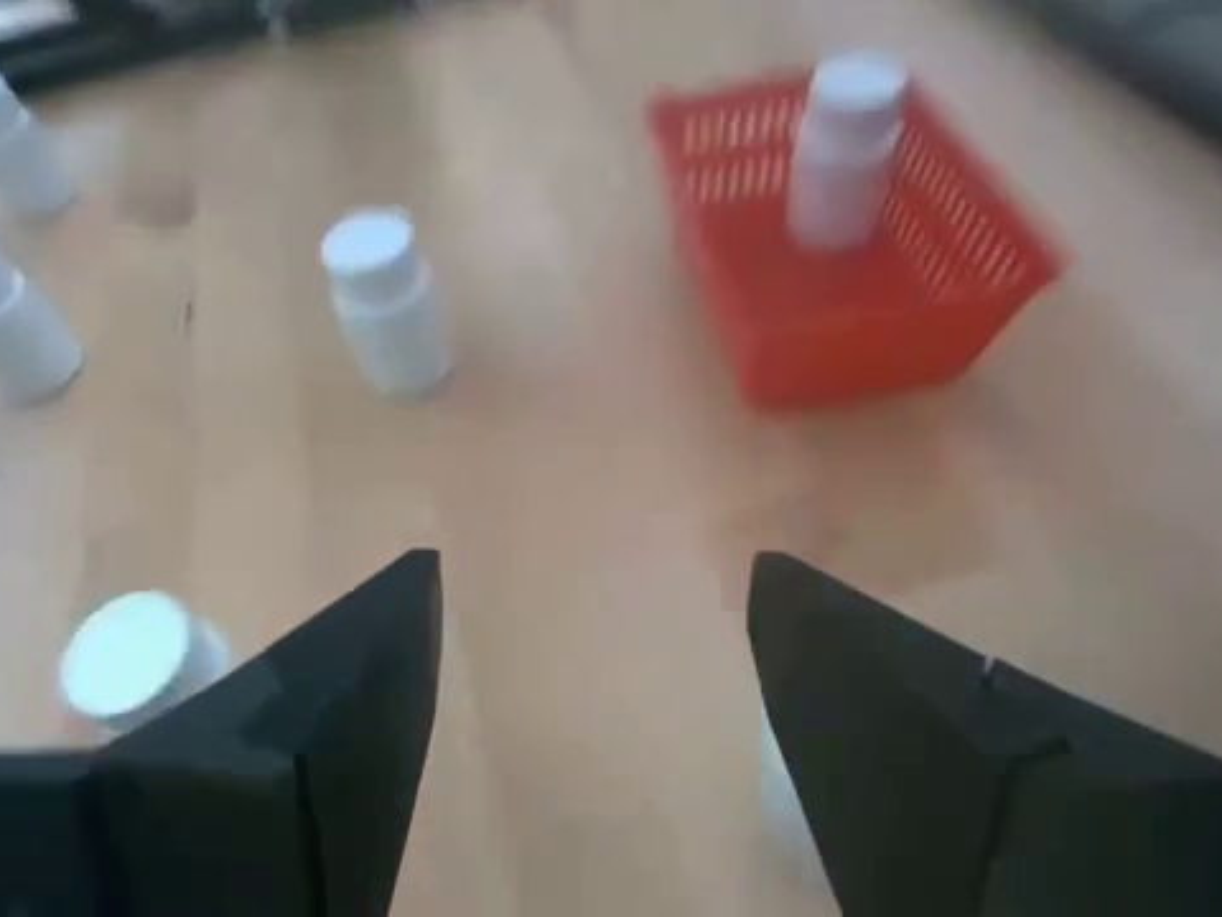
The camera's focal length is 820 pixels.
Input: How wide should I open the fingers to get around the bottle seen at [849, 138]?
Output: 40 mm
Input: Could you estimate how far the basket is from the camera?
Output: 277 mm
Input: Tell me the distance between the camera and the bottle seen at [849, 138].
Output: 332 mm
